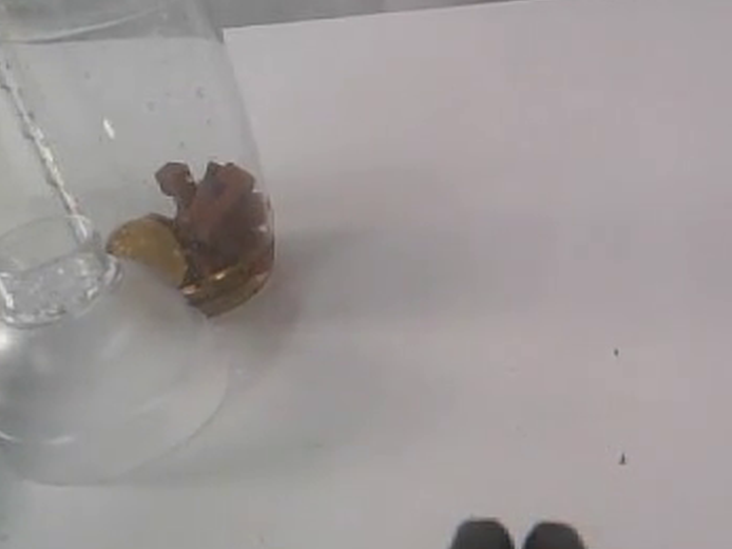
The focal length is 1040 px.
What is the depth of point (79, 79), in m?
0.39
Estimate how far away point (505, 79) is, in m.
0.64
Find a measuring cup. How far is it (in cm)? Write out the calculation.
Position in the image: (104, 79)
Opposite edges: (41, 156), (233, 74)
Span in the image = √((233 − 41)² + (156 − 74)²) = 209 px
True span ≈ 8.3 cm
Distance from the camera = focal length × true span / span in the image = 1040 × 8.3 / 209 = 41.3 cm
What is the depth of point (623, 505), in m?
0.34
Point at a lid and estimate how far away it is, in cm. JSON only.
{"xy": [91, 364], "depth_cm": 37.5}
